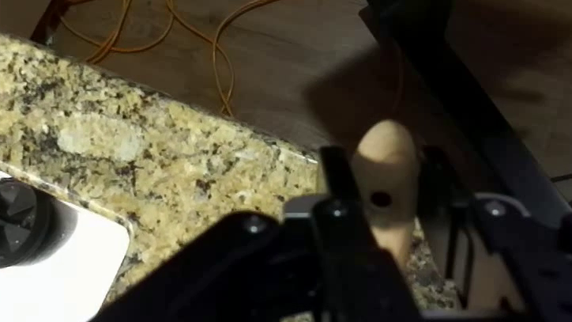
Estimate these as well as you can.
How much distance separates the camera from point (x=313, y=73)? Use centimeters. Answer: That's 131.3 centimeters.
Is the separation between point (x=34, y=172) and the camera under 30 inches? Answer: yes
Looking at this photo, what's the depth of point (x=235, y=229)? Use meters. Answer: Its depth is about 0.119 meters.
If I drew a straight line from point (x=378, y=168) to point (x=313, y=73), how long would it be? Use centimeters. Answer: roughly 116.5 centimeters
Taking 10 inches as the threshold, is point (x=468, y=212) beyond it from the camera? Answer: no
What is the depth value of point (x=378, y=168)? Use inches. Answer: Roughly 6.5 inches from the viewpoint.
